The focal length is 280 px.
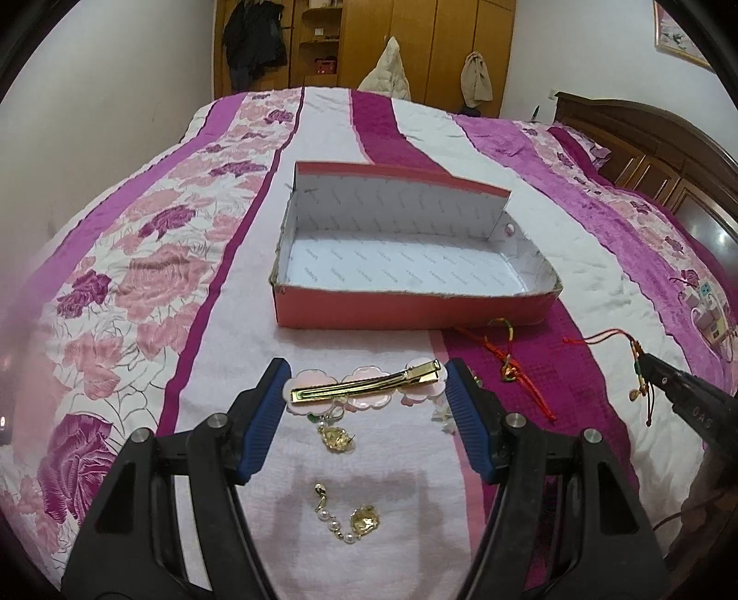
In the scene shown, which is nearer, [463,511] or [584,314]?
[463,511]

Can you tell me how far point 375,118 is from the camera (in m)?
0.947

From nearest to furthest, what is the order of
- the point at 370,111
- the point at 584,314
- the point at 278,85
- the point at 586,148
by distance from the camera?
the point at 584,314 → the point at 370,111 → the point at 586,148 → the point at 278,85

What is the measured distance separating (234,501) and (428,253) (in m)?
0.315

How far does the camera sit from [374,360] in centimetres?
21.2

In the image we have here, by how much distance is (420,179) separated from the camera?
306 millimetres

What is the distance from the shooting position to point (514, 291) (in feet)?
0.967

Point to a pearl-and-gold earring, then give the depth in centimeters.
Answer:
(366, 521), 12.6 centimeters

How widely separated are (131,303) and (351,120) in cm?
97.7

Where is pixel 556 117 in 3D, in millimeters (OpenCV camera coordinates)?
(1377, -1271, 1384)

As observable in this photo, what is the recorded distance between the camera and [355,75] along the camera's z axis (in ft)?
6.286

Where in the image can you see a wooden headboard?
[645, 139]

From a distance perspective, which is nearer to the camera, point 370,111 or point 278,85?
point 370,111

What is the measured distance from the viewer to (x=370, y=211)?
0.336 meters

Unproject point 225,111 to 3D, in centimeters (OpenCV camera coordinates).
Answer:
(-55.6, -73.4, 86.3)

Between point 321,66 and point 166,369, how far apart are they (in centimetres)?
283.8

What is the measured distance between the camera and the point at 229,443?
0.204 ft

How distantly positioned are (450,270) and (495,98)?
280.5 cm

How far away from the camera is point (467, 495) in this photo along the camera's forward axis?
138 mm
